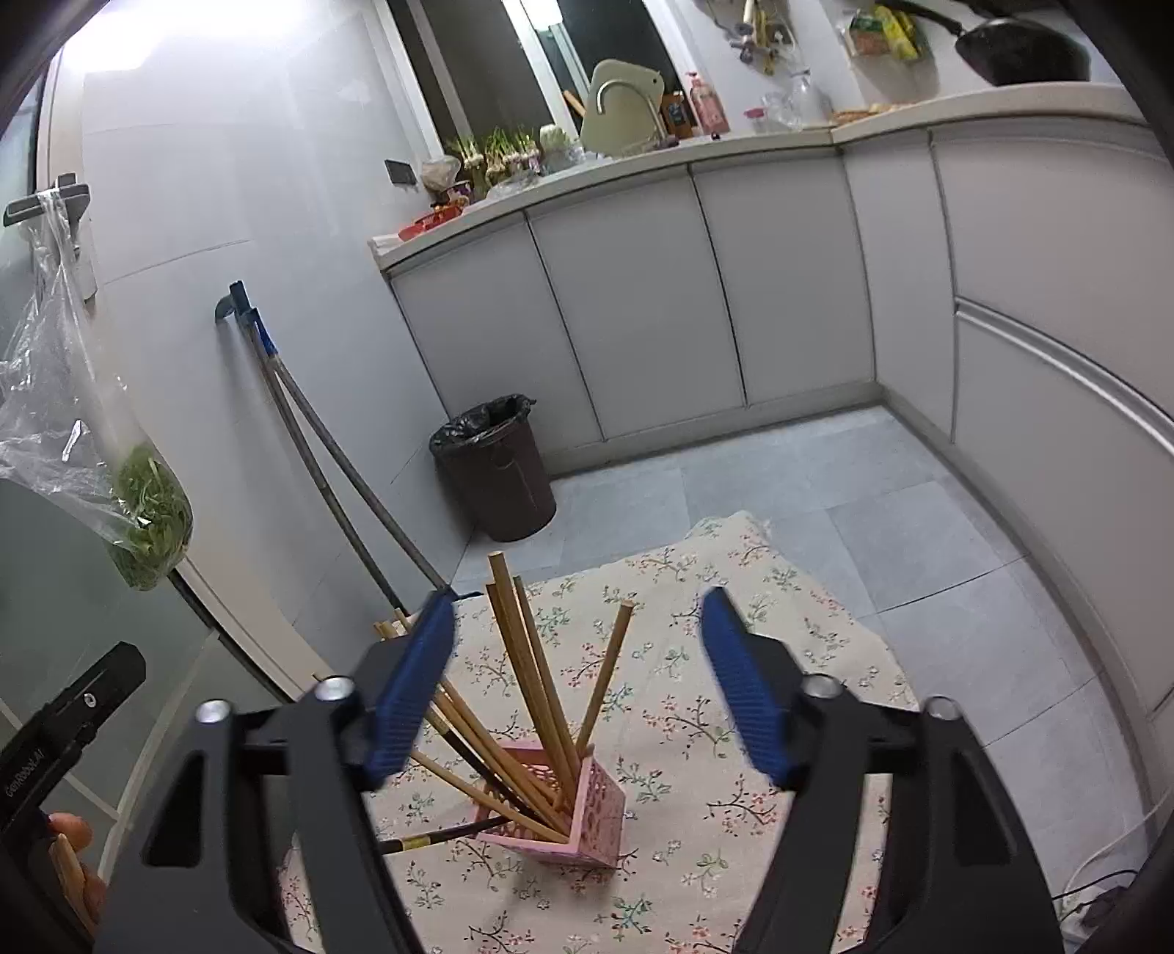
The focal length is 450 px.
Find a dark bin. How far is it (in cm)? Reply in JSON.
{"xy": [486, 448], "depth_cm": 100.5}
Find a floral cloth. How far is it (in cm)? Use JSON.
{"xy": [703, 820], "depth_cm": 26.3}
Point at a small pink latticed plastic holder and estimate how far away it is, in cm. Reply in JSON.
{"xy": [596, 823], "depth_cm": 23.7}
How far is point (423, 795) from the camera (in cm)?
33.7
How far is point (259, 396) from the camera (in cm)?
60.4
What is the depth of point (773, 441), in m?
1.148
